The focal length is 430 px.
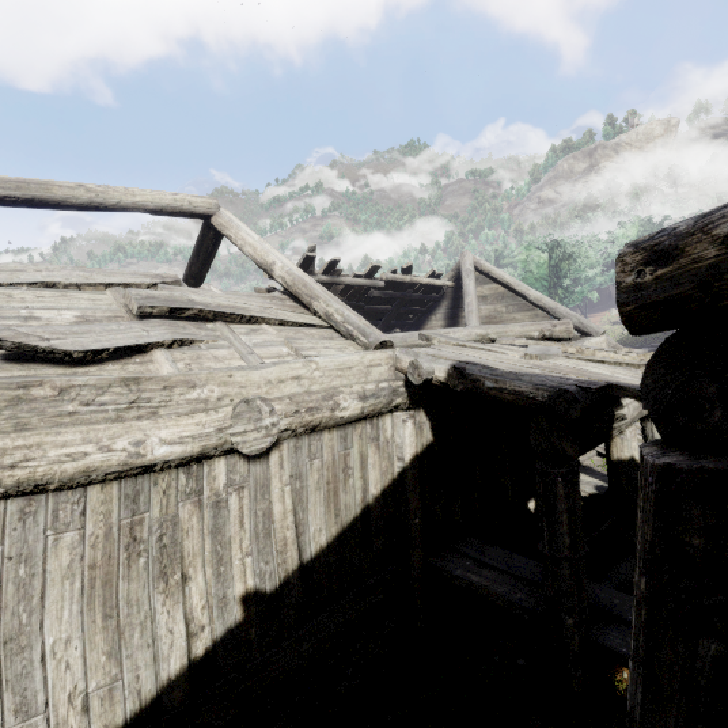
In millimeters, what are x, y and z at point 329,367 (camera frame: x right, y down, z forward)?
(-409, 42, 5233)

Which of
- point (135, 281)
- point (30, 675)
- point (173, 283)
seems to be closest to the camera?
point (30, 675)

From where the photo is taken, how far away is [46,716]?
324cm

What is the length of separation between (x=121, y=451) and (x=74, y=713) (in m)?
1.95

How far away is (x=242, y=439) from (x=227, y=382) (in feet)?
1.91

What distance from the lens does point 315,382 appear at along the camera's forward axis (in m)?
5.08

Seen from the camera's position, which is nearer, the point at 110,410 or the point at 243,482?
the point at 110,410

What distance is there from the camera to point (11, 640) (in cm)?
315

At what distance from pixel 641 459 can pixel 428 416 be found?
4.56 m

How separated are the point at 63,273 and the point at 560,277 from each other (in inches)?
1356

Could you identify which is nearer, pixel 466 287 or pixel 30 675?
pixel 30 675

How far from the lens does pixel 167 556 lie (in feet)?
12.5

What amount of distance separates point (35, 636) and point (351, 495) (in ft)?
10.2

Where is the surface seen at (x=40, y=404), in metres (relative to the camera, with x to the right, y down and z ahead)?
(-2.41, 0.30, 3.33)

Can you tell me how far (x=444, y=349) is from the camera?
6.36 metres

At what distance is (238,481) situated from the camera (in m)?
4.37

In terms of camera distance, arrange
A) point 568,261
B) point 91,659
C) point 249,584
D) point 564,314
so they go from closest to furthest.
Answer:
1. point 91,659
2. point 249,584
3. point 564,314
4. point 568,261

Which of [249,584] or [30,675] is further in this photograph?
[249,584]

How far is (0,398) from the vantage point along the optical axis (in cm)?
318

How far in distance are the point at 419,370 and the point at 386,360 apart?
0.52m

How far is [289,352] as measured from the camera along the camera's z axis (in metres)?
5.31

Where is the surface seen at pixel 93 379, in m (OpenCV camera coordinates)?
(-2.17, 0.13, 3.57)

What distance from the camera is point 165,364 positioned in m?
4.20
